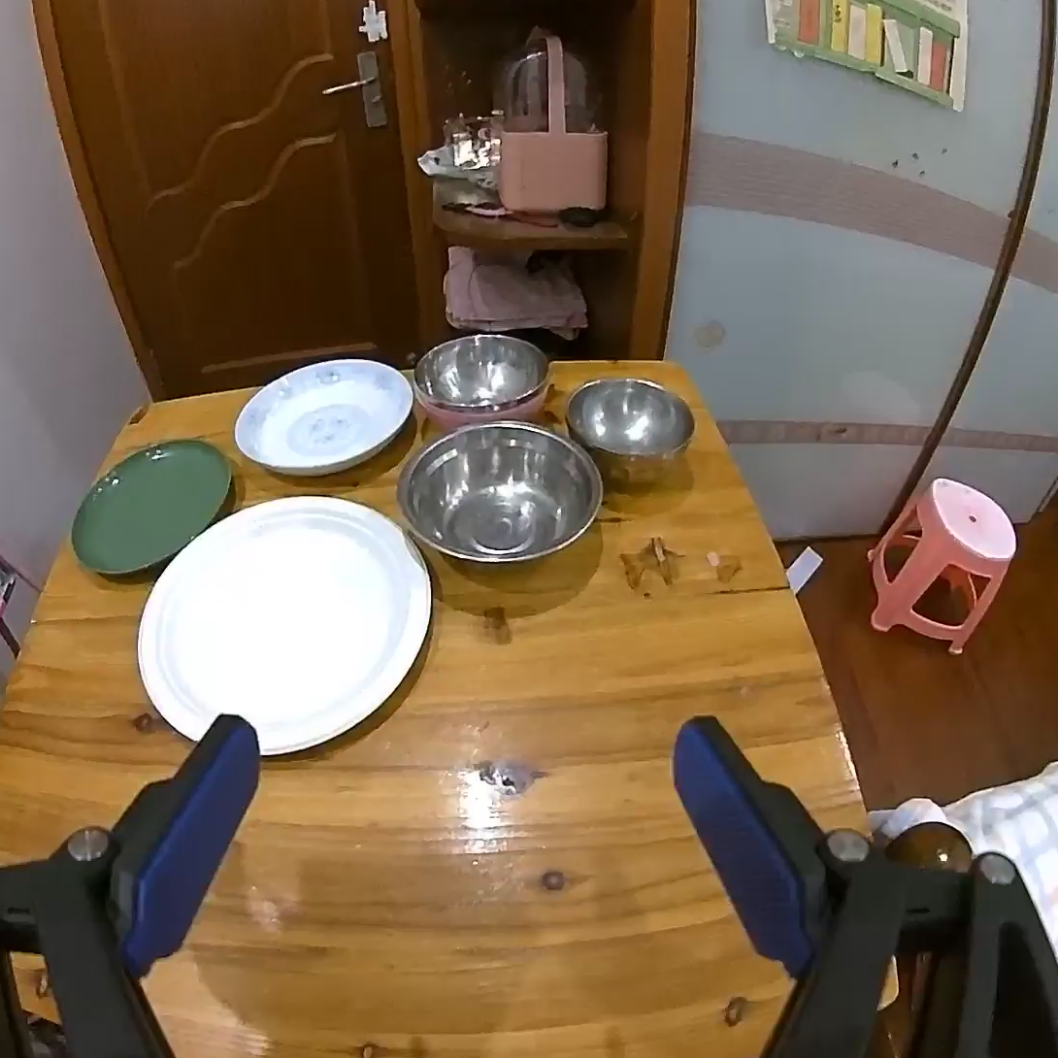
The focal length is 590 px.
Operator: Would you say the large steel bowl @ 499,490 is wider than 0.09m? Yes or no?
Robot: yes
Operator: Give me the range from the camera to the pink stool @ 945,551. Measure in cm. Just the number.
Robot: 92.8
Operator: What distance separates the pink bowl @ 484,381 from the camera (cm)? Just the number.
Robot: 54.7
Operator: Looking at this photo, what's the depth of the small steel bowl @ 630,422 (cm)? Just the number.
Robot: 50.3
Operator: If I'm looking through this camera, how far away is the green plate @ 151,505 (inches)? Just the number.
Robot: 20.4
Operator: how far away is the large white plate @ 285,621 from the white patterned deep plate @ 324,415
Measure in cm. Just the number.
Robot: 24.7
